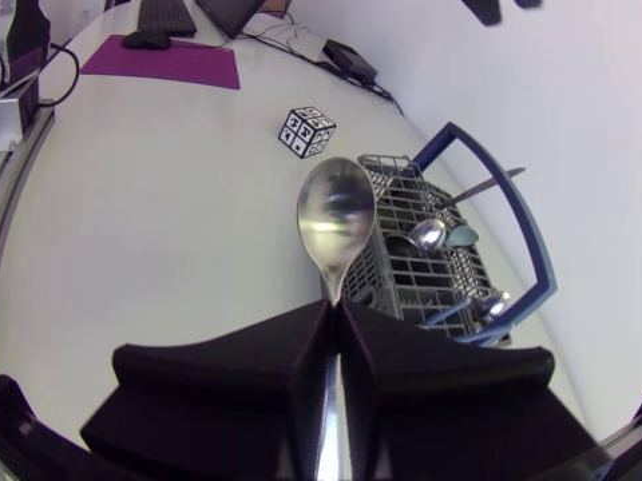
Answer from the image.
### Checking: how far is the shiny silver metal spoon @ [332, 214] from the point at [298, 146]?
About 408 millimeters apart.

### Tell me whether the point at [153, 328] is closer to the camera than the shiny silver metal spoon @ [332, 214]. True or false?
False.

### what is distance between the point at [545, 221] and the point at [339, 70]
My estimate is 765 millimeters.

